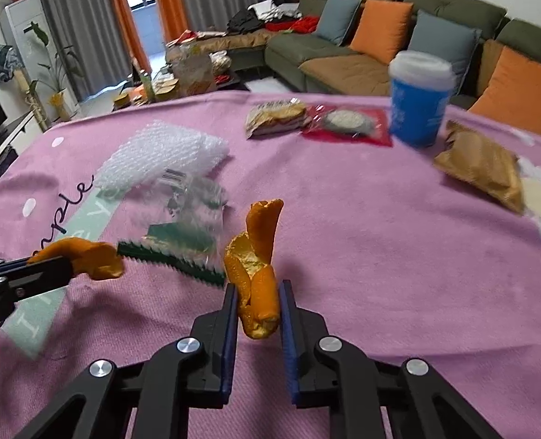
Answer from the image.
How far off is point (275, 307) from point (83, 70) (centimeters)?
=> 412.6 centimeters.
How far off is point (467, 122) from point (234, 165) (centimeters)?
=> 25.3 centimeters.
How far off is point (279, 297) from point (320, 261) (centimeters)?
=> 5.3 centimeters.
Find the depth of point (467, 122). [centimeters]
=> 24.5 centimeters.
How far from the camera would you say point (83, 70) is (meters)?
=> 2.779 meters.
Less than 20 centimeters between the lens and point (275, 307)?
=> Yes.
